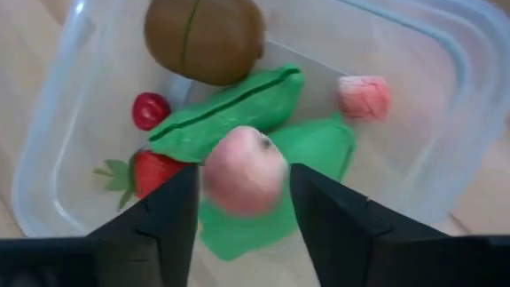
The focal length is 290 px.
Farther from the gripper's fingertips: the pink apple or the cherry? the cherry
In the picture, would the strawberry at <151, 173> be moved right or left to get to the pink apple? right
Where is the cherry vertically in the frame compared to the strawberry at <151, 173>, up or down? up
